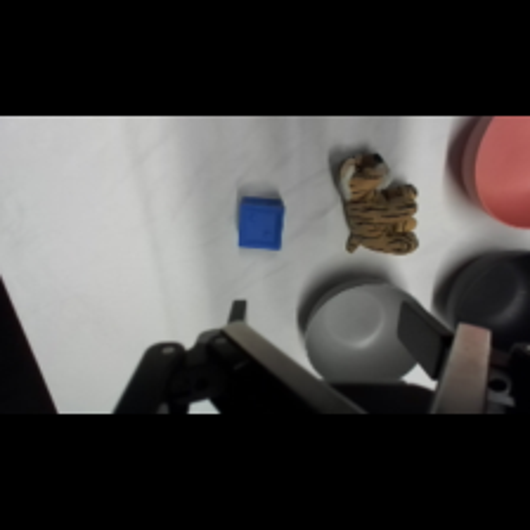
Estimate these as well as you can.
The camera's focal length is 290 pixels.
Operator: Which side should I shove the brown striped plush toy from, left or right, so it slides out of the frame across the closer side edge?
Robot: left
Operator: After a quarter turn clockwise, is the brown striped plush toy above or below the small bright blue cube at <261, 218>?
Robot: below
